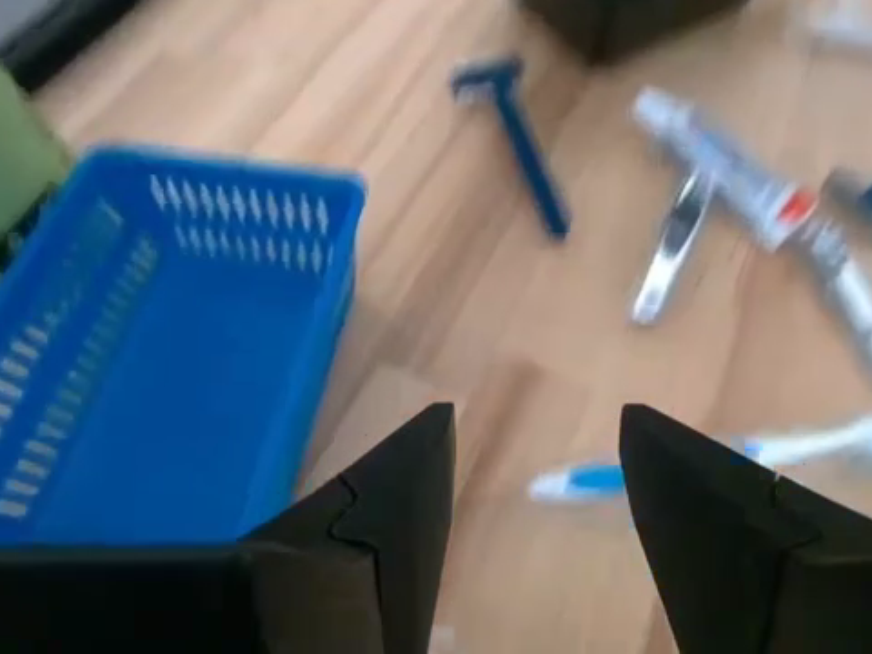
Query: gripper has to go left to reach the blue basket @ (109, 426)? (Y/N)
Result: Y
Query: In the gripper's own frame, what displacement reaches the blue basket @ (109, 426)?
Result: 160 mm to the left, then 58 mm down, then 107 mm forward
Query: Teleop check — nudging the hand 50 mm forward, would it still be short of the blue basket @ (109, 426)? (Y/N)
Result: Y
